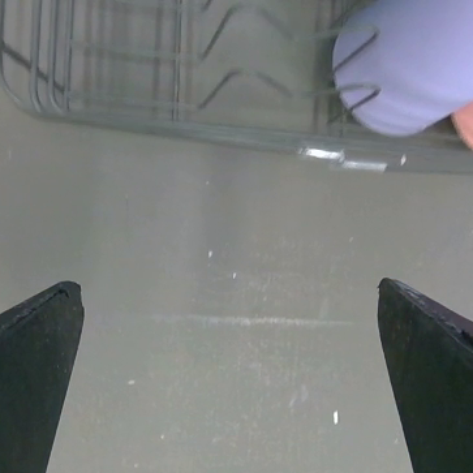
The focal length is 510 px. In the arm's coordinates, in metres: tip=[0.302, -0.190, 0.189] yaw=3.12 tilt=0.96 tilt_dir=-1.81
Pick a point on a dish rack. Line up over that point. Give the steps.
Dish rack: at (120, 37)
Where the gripper would land: (148, 273)
Offset right in the image ≈ -0.018 m
Offset up in the image ≈ 0.146 m
Image right, in the arm's axes = (cos(yaw), sin(yaw)) = (cos(3.12), sin(3.12)) = (-1.000, 0.022)
Image up, in the arm's axes = (-sin(yaw), cos(yaw)) = (-0.022, -1.000)
Move = offset right * image right + offset up * image up = -0.018 * (-1.000, 0.022) + 0.146 * (-0.022, -1.000) = (0.015, -0.146) m
New position = tip + move = (0.302, -0.190) + (0.015, -0.146) = (0.317, -0.336) m
Length of the move = sqrt(0.015^2 + (-0.146)^2) = 0.147 m
Lined up before the move (within 0.02 m)? 0.147 >= 0.02, so no
